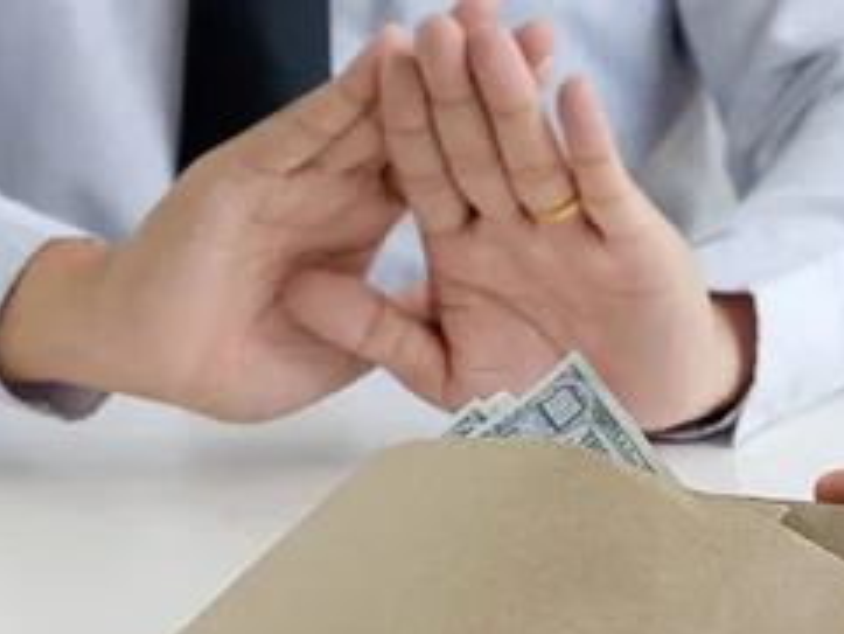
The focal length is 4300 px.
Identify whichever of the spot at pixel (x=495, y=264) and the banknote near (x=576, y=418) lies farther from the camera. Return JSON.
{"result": "spot at pixel (x=495, y=264)"}
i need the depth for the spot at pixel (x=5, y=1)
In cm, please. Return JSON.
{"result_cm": 179.5}
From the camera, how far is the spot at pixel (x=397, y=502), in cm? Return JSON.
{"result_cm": 117.2}
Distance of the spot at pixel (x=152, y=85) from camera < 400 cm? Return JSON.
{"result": true}
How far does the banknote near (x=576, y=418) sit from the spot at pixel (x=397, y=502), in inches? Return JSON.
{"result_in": 2.7}
